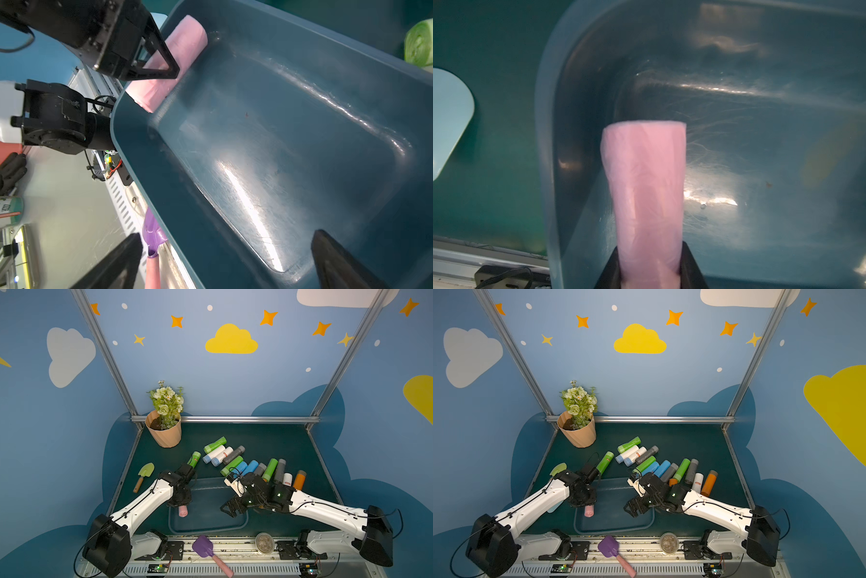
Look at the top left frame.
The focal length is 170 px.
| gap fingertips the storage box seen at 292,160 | 15.6 cm |
